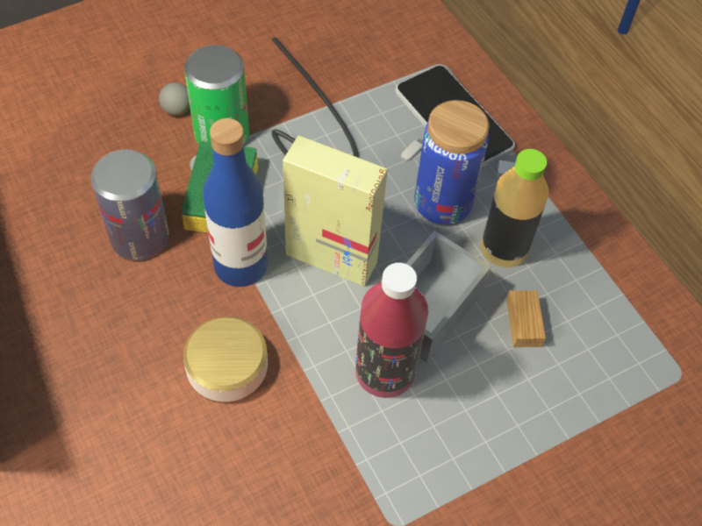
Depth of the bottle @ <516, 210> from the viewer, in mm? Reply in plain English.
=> The camera is 1017 millimetres from the bottle @ <516, 210>.
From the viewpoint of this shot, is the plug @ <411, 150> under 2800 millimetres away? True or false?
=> True.
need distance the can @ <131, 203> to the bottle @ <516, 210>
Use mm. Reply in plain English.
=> 395 millimetres
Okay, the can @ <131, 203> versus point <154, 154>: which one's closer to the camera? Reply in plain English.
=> The can @ <131, 203>.
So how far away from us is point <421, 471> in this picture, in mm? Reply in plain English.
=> 979 millimetres, roughly.
